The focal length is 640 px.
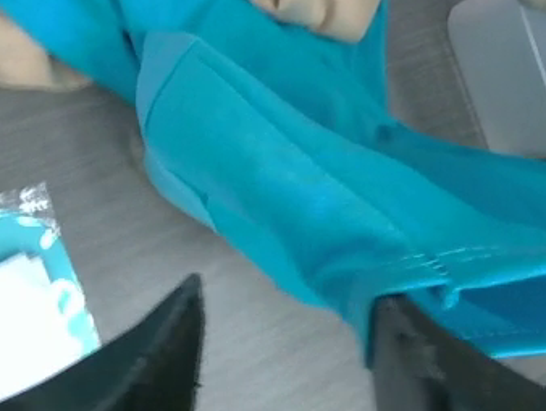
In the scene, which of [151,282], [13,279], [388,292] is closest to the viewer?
[388,292]

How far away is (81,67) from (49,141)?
0.151 ft

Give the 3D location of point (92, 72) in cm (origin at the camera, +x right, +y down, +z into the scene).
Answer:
(-10.1, -7.5, 36.2)

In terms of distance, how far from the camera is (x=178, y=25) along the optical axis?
343mm

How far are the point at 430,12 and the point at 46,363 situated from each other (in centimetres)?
35.9

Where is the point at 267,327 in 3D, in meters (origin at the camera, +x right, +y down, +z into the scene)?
(-0.003, 0.080, 0.415)

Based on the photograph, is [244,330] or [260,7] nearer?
[260,7]

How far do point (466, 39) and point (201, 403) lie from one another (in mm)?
318

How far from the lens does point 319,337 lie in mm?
430

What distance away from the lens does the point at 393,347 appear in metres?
0.107

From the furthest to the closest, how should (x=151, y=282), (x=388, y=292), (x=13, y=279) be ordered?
(x=151, y=282) → (x=13, y=279) → (x=388, y=292)

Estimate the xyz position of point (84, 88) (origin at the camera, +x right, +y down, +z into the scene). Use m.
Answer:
(-0.109, -0.068, 0.376)

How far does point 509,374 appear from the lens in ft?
0.285

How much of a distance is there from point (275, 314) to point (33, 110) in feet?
0.634

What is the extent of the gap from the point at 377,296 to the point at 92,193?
275 mm

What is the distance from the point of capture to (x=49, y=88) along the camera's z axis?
0.358 meters

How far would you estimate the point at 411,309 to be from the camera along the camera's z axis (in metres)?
0.119

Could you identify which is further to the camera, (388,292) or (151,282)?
(151,282)

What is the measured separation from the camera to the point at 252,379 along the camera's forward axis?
411mm

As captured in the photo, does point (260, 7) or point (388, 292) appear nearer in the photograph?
point (388, 292)

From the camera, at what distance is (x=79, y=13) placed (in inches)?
13.51

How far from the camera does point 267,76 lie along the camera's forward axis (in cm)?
36.3

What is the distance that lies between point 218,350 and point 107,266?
8.8cm
